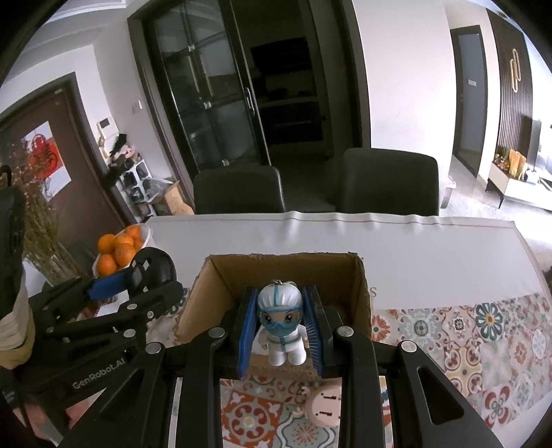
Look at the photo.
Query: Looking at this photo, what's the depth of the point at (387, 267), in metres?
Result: approximately 0.419m
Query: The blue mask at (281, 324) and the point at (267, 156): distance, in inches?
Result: approximately 61.0in
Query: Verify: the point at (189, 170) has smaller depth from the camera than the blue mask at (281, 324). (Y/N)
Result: N
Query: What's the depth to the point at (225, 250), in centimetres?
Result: approximately 56.6cm
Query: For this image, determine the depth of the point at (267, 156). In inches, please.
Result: approximately 59.3in
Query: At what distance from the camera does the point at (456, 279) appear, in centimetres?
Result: approximately 34.4cm
